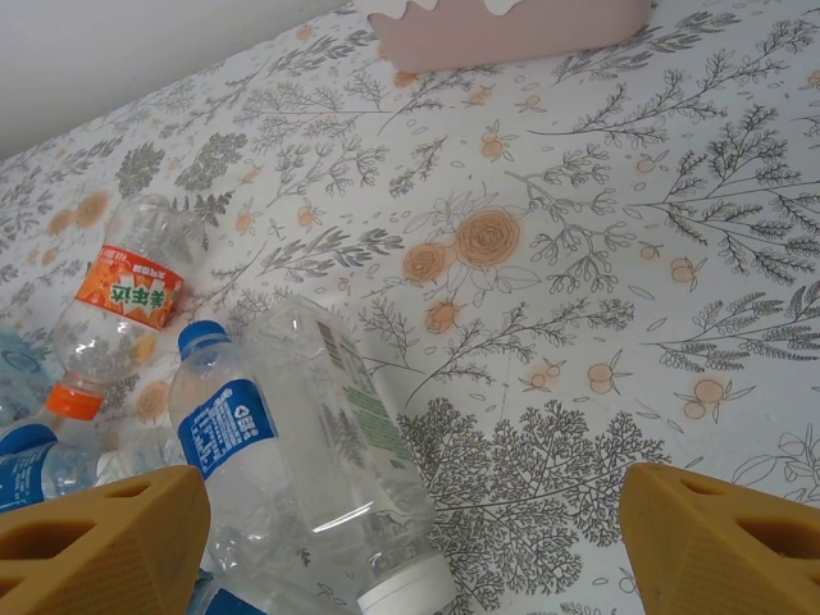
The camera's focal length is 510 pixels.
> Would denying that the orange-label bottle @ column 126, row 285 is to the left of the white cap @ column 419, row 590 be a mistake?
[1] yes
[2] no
[1] yes
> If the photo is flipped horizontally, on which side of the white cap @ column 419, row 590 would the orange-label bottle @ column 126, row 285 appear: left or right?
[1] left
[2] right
[2] right
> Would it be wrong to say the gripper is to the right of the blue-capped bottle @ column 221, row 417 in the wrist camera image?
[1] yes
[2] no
[2] no
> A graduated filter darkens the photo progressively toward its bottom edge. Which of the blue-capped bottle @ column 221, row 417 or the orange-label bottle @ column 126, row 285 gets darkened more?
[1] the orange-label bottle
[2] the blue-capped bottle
[2] the blue-capped bottle
